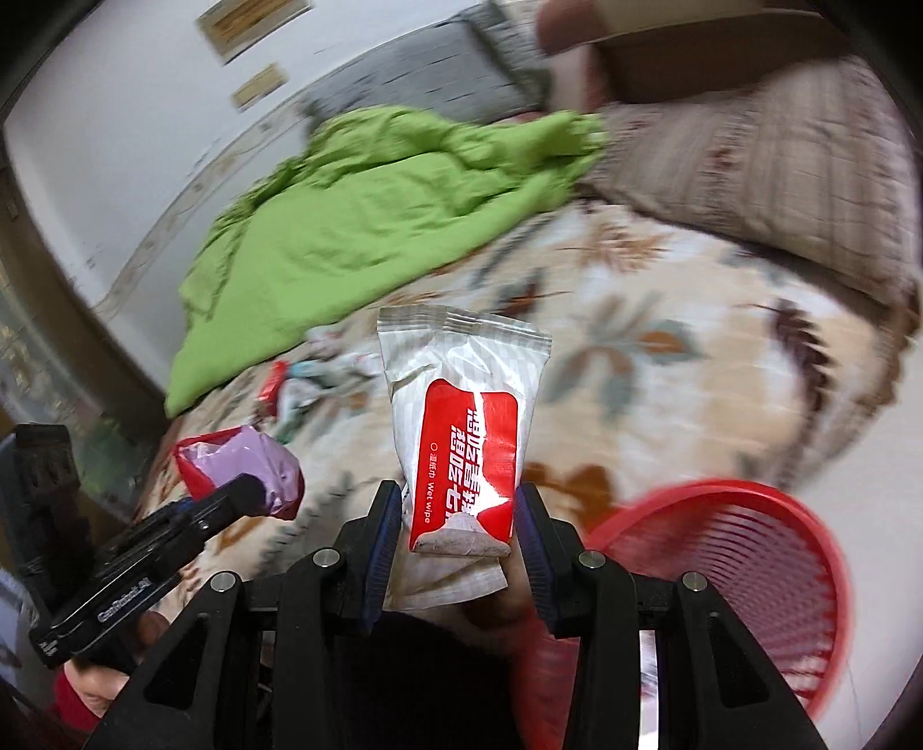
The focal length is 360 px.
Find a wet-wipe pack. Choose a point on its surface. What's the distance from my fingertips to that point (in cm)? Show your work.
Where the fingertips would meet: at (458, 495), depth ~ 12.9 cm
Wet-wipe pack: at (462, 373), depth ~ 12.0 cm
Ahead = object depth - fingertip depth = 12.0 - 12.9 = -0.9 cm
Right of the fingertips ~ 0.1 cm
Down from the fingertips ~ -4.5 cm
Total distance = sqrt(ahead**2 + right**2 + down**2) = sqrt((-0.9)**2 + 0.1**2 + (-4.5)**2) = 4.6 cm
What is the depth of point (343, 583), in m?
0.071
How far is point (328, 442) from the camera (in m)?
0.409
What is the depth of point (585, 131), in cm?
47.9
